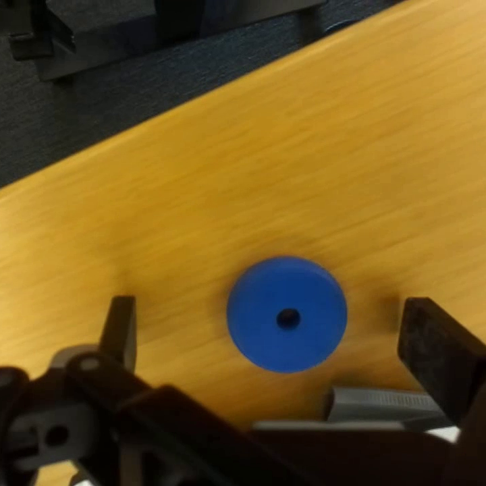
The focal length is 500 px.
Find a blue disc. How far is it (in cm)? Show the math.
Position in the image: (287, 301)
Opposite edges: (227, 314), (346, 314)
Apparent size = 346 - 227 = 119 px
True size ≈ 3.5 cm
Depth = focal length · true size / apparent size = 500 · 3.5 / 119 = 14.7 cm
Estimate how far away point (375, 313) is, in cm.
16.5
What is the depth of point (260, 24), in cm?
106.1
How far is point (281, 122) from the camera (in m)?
0.150
